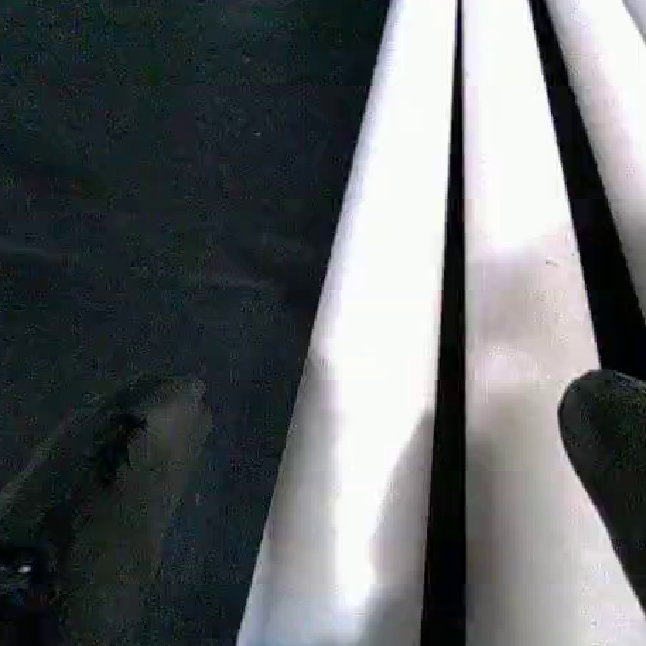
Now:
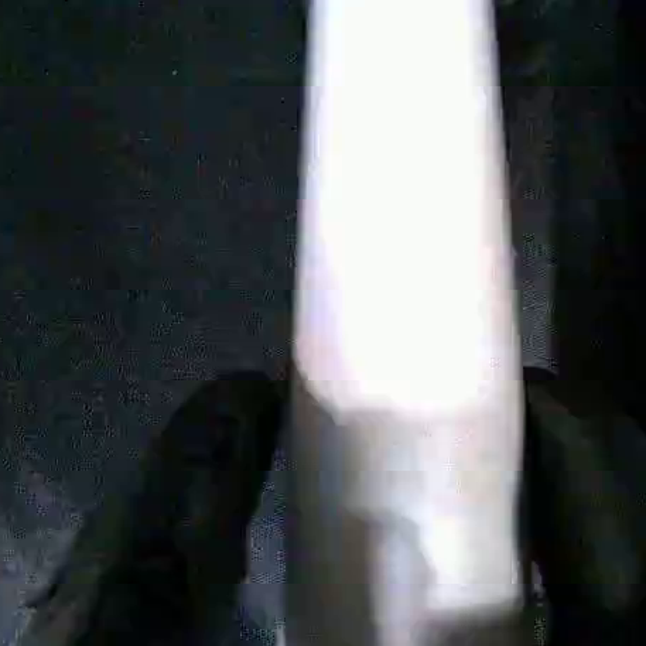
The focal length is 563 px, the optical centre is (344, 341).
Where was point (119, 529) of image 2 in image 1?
on the gripper
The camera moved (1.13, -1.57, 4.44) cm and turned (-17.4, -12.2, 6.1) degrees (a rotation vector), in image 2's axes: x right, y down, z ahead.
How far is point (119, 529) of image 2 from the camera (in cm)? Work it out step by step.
Same point in image 1: it moves with the camera, so can't triangulate
Depth by eye ≈ 6.7 cm
